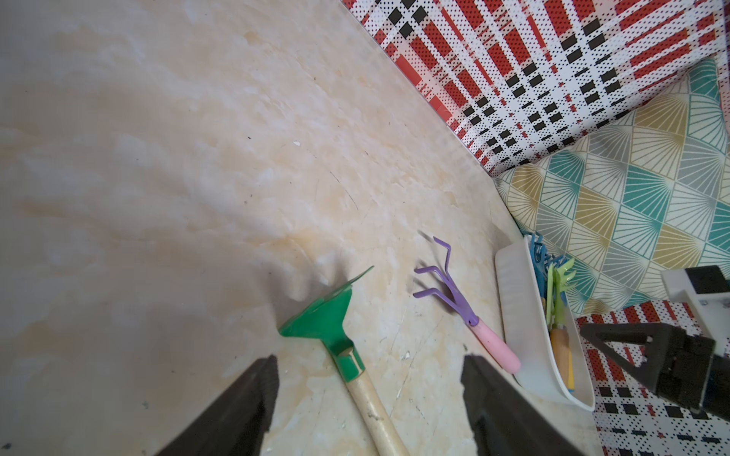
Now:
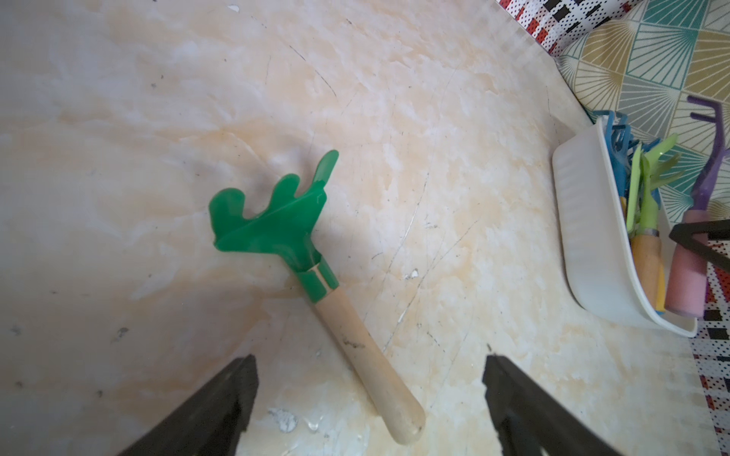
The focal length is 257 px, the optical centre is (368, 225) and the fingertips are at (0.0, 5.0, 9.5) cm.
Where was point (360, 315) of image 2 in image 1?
[377, 392]
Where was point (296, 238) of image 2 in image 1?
[333, 327]
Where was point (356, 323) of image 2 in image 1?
[376, 400]
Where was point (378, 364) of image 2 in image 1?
[391, 434]
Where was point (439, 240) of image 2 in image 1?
[423, 326]
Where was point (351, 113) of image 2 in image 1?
[367, 223]
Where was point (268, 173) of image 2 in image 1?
[314, 271]
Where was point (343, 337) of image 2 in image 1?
[368, 411]
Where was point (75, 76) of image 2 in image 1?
[198, 196]
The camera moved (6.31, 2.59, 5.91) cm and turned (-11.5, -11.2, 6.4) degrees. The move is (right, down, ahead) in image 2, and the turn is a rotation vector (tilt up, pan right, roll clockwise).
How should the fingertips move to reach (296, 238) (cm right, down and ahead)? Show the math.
Match in image 1: (333, 327)
Lens distortion: small
Corrected for the turn = (333, 327) rotated by (11.5, 11.2, -6.4) degrees = (392, 271)
Parallax in x = 392 − 296 = 96 px
Pixels from centre = 392 − 368 = 24 px
Depth = (focal length × move right − pixels from centre × move ahead) ÷ parallax = (257 × 6.31 − 24 × 5.91) ÷ 96 = (1621.67 − 141.84) ÷ 96 = 1479.83 ÷ 96 = 15.4 cm
Right of the camera = (x − centre x) × depth ÷ focal length = (296 − 368) × 15.4 ÷ 257 = -4.3 cm
Down from the camera = (y − centre y) × depth ÷ focal length = (238 − 225) × 15.4 ÷ 257 = 0.8 cm
From the fingertips = (right, down, depth) − fingertips = (-4.3, 0.8, 15.4) − (0.0, 5.0, 9.5) = (-4.3, -4.2, 5.9) cm
Between the fingers? no
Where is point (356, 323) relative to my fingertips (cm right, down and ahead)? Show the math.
Match in image 1: (376, 400)
Lens distortion: small
Corrected for the turn = (376, 400) rotated by (11.5, 11.2, -6.4) degrees = (439, 332)
Parallax in x = 439 − 356 = 83 px
Pixels from centre = 439 − 368 = 71 px
Depth = (focal length × move right − pixels from centre × move ahead) ÷ parallax = (257 × 6.31 − 71 × 5.91) ÷ 83 = (1621.67 − 419.61) ÷ 83 = 1202.06 ÷ 83 = 14.5 cm
Right of the camera ≈ -0.7 cm
Down from the camera ≈ 5.2 cm
From the fingertips = (right, down, depth) − fingertips = (-0.7, 5.2, 14.5) − (0.0, 5.0, 9.5) = (-0.7, 0.2, 5.0) cm
Between the fingers? no
